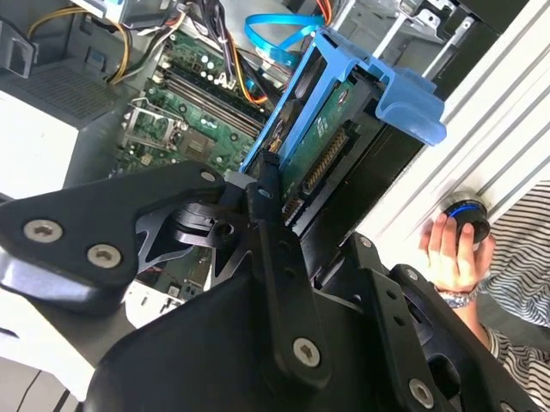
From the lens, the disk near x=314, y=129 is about 13.5 cm away.
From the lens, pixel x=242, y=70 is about 37.0 cm away.
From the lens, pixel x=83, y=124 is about 32.4 cm away.
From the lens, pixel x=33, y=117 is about 30.8 cm away.
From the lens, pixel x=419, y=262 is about 57.4 cm away.
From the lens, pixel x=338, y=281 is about 11.8 cm away.
